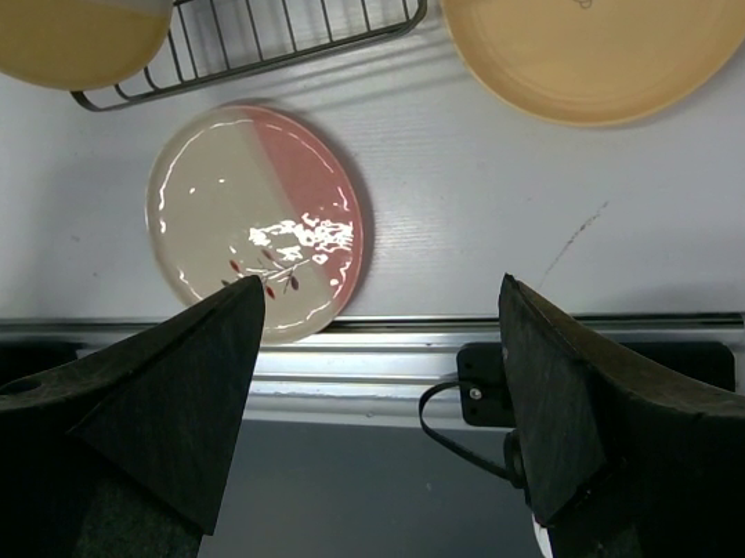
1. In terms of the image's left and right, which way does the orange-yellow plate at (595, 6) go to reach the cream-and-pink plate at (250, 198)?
Left.
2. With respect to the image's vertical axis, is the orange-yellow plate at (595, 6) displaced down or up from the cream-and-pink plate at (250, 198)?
Up.
